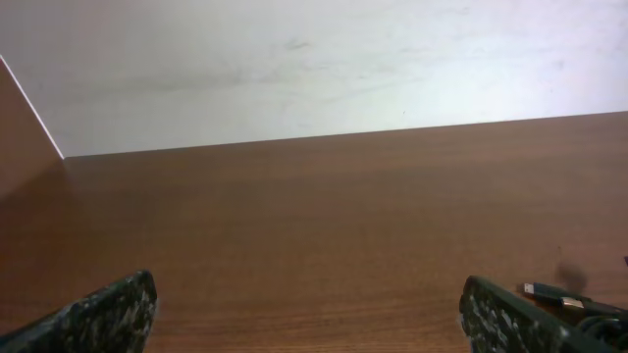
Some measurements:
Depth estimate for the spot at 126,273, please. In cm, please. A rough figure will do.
That's 35 cm.
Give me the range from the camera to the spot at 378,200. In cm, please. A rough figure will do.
I'd estimate 43 cm.
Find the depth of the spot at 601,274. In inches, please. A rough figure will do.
Approximately 11 in.
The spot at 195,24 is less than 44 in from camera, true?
Yes.
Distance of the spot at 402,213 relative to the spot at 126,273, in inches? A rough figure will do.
13 in
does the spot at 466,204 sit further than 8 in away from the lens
Yes.
